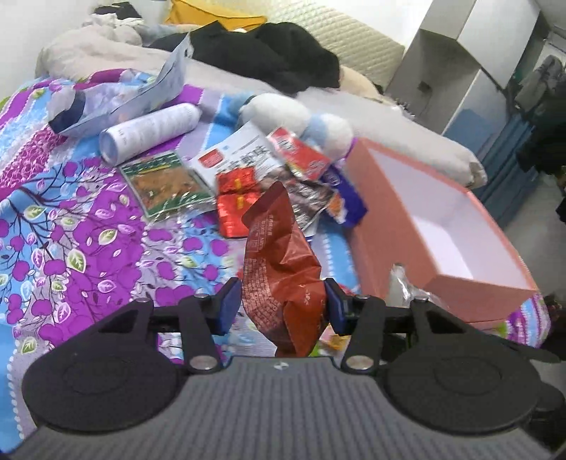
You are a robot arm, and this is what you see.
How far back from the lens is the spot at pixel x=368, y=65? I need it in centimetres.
It's roughly 172.6 cm from the lens.
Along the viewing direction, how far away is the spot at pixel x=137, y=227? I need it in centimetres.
Roughly 27.0 cm from the viewpoint.
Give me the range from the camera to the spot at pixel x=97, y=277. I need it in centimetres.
Depth: 20.9 cm.
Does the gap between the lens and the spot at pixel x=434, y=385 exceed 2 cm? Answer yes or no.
yes
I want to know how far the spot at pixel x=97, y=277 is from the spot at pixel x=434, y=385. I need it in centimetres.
My estimate is 27.2 cm.
